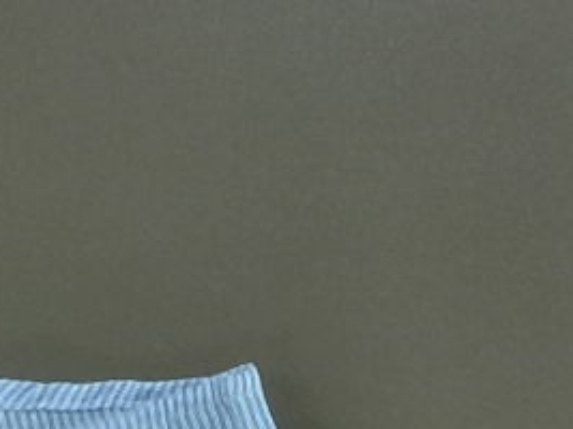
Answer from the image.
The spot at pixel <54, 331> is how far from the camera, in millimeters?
251 mm
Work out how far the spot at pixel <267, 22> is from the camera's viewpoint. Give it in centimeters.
25.7 cm
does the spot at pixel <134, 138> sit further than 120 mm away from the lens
Yes
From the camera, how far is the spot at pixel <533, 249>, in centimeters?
25.1 cm
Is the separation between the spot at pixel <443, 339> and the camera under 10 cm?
No
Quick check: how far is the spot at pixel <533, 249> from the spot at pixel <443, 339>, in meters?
0.031 m
